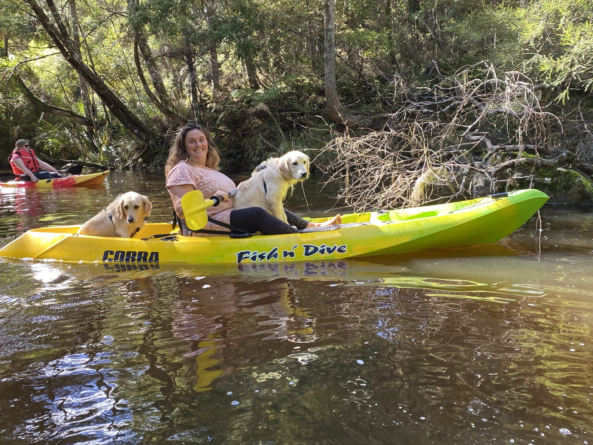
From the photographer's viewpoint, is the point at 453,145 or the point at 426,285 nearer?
the point at 426,285

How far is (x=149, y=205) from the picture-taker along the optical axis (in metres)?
5.90

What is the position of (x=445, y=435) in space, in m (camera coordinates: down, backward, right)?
(0.96, -2.19, 0.67)

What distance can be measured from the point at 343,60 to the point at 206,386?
13.5 m

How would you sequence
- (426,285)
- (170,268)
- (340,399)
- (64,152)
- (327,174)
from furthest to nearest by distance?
(64,152)
(327,174)
(170,268)
(426,285)
(340,399)

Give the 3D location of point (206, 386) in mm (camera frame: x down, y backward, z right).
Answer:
(905, -2666, -499)

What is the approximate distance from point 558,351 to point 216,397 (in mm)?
2055

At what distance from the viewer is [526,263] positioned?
4.98 metres

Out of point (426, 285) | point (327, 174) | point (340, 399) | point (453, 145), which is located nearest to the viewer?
point (340, 399)

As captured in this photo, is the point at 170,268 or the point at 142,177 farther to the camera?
the point at 142,177

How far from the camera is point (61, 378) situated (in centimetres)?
279

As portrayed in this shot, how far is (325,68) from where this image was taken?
13.0 metres

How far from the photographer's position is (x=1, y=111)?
18.8 meters

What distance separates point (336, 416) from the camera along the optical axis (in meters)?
2.36

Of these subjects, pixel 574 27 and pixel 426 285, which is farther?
pixel 574 27

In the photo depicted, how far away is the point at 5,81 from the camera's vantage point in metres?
17.3

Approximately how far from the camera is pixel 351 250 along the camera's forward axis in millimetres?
5206

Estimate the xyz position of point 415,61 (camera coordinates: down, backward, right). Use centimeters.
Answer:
(-479, -1422, 354)

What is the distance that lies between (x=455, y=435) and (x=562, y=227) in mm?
5460

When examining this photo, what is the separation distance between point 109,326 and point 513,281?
3.46 m

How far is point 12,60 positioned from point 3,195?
9986mm

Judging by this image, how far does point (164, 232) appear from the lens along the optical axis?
627 cm

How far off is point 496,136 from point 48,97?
19104 mm
